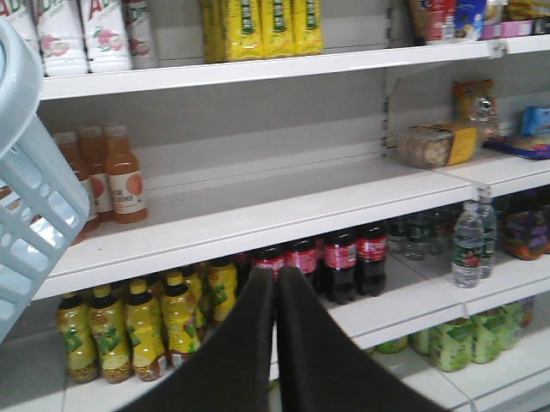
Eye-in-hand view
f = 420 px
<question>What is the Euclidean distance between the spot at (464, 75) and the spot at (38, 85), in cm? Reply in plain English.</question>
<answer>distance from the spot at (464, 75) to the spot at (38, 85) is roughly 130.1 centimeters</answer>
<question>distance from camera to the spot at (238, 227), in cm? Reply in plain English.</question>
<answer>Seen from the camera, the spot at (238, 227) lies at a depth of 84.5 centimeters.</answer>
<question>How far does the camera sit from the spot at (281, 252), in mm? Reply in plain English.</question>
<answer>The depth of the spot at (281, 252) is 894 millimeters.</answer>
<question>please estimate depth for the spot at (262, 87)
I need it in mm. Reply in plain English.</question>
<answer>The range from the camera to the spot at (262, 87) is 1065 millimeters.</answer>
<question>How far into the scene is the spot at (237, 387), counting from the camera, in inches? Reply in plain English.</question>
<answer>The spot at (237, 387) appears at a camera distance of 2.5 inches.</answer>
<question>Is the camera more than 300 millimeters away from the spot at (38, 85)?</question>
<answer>no</answer>
